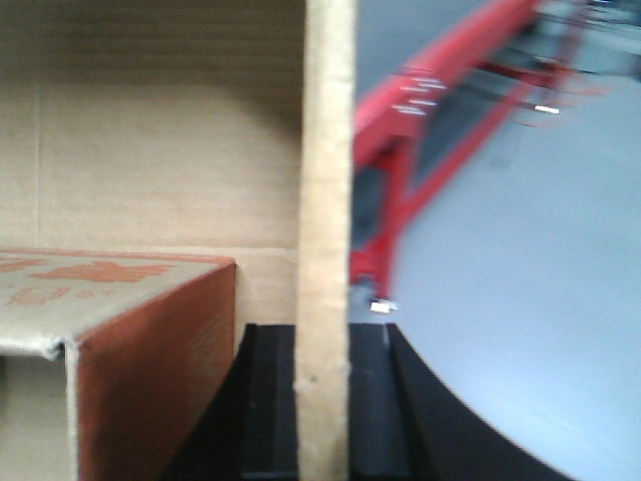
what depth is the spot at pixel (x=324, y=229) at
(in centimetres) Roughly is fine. The range from the camera to the spot at pixel (x=324, y=229) is 8cm.
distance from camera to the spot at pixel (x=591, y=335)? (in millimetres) The spot at pixel (x=591, y=335) has a depth from the camera of 1089mm.
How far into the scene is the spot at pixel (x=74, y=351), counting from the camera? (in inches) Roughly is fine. Along the camera's viewing axis, the spot at pixel (x=74, y=351) is 5in out.
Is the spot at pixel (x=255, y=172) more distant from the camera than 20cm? Yes
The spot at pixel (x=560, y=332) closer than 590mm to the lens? No
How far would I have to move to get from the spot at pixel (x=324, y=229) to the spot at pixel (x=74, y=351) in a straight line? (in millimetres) The segment joining the spot at pixel (x=324, y=229) and the spot at pixel (x=74, y=351) has a length of 73mm.
